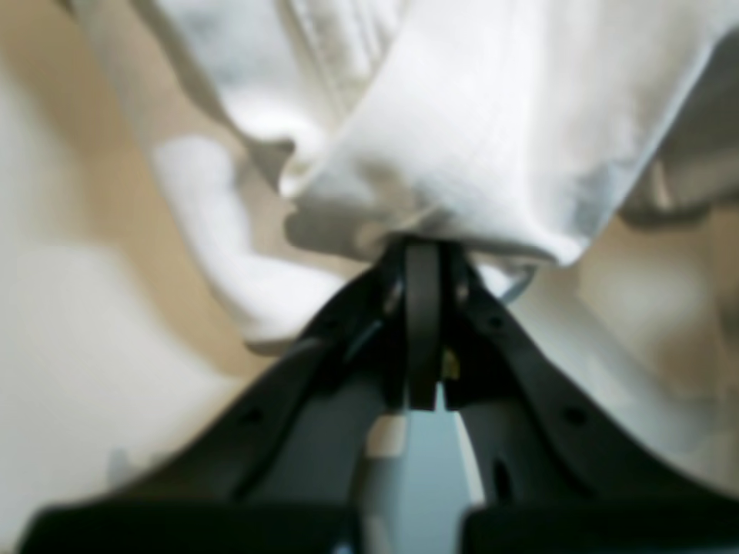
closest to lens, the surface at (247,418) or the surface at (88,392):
surface at (247,418)
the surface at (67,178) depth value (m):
0.126
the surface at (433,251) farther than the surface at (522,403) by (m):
0.041
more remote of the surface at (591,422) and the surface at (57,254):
surface at (57,254)
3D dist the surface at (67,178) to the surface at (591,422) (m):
0.143
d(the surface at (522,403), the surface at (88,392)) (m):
0.119
